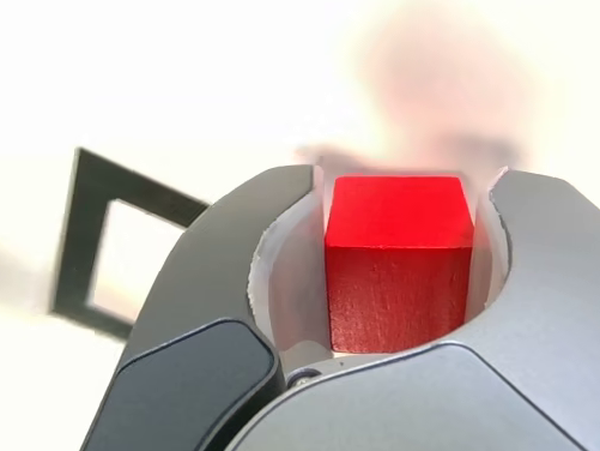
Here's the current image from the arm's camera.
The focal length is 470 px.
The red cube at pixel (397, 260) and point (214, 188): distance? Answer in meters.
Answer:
The distance is about 0.096 meters.
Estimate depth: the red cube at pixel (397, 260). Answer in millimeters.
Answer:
115 millimeters or so.
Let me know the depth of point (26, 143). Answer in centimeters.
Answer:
Point (26, 143) sits about 18.9 centimeters away.
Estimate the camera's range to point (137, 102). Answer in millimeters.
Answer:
Looks like 172 millimeters.
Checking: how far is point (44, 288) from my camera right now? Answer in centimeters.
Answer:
23.6 centimeters from the camera.
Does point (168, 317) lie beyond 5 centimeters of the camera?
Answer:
Yes
